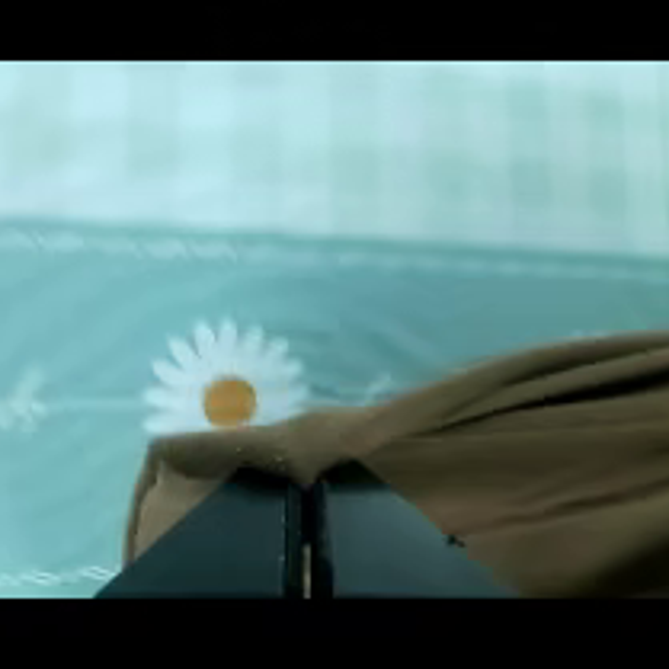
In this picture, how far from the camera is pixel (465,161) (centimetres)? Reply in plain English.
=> Relative to the camera, pixel (465,161) sits at a depth of 62.5 centimetres.
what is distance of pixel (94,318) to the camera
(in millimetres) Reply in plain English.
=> From the viewpoint of this photo, pixel (94,318) is 515 millimetres away.
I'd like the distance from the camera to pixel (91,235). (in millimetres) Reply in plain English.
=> In this image, the depth of pixel (91,235) is roughly 526 millimetres.
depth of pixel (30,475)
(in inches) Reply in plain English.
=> From where the picture was taken, pixel (30,475) is about 19.4 inches away.
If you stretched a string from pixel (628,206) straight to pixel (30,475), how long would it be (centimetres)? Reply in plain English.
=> Going straight from pixel (628,206) to pixel (30,475) covers 52.1 centimetres.
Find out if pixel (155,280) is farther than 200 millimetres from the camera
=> Yes.
